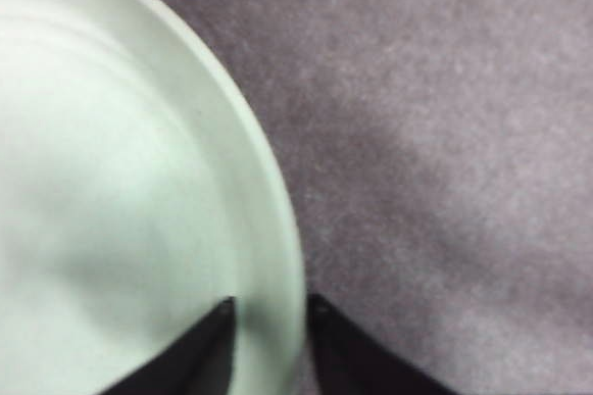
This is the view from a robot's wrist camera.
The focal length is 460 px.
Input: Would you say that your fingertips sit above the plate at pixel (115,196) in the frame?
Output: No.
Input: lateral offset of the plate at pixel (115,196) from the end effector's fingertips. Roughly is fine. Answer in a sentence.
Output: My estimate is 5 centimeters to the left.
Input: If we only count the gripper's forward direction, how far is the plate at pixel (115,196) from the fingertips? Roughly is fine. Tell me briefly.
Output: 3 centimeters ahead.
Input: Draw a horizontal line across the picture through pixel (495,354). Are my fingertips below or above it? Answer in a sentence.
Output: The fingertips appear above pixel (495,354) in the picture.
